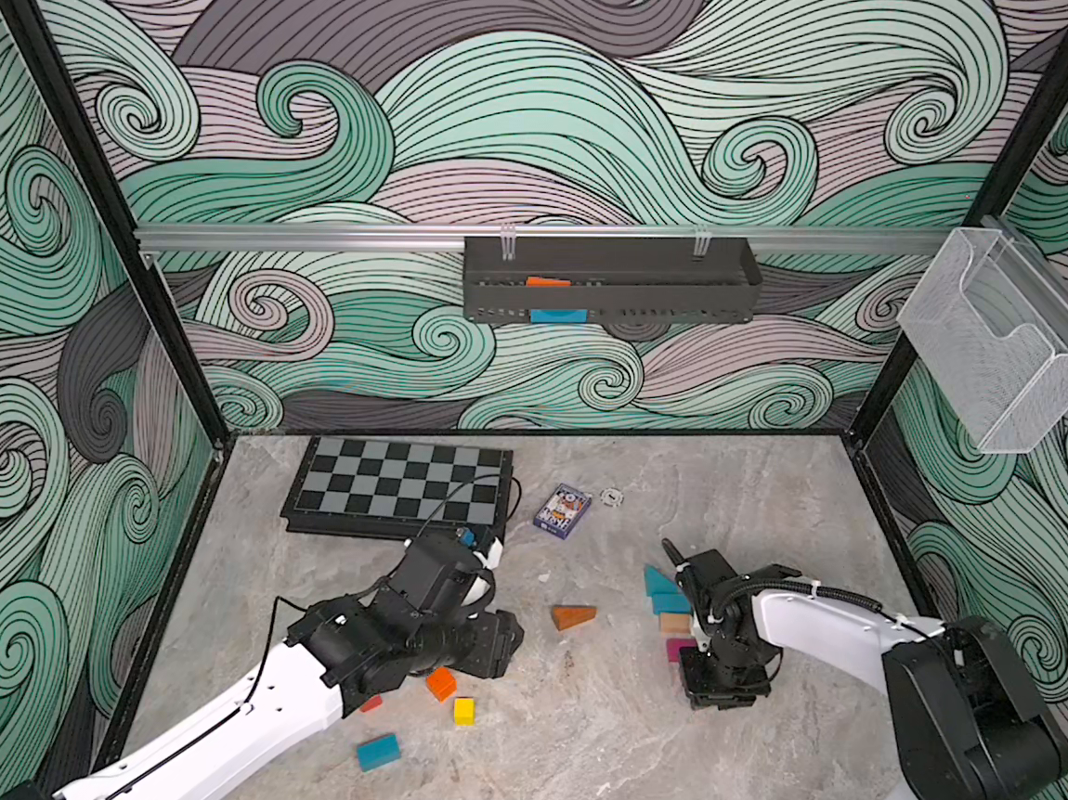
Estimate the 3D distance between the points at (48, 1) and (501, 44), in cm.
51.6
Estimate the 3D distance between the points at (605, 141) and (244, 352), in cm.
68.5
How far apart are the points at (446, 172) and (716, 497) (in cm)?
66.2
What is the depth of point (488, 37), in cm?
79.6
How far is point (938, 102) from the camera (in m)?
0.84
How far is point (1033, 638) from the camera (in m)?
0.88
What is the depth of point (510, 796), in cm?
83.4
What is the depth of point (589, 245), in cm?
96.4
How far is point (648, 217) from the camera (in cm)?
97.0
